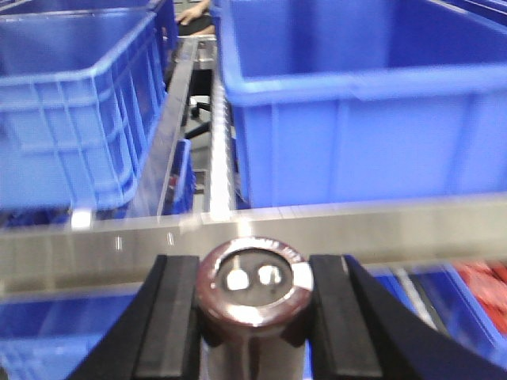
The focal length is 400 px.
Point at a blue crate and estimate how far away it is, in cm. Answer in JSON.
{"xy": [370, 99], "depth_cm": 37.8}
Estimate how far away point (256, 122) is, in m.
0.39
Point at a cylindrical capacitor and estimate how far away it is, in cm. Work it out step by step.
Position in the image: (254, 281)
Edges: (200, 308), (307, 308)
Size in the image = 307 - 200 = 107 px
Physical size: about 2.5 cm
Depth = focal length * physical size / size in the image = 400 * 2.5 / 107 = 9.3 cm
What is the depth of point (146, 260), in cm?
44.4
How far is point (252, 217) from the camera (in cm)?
44.4
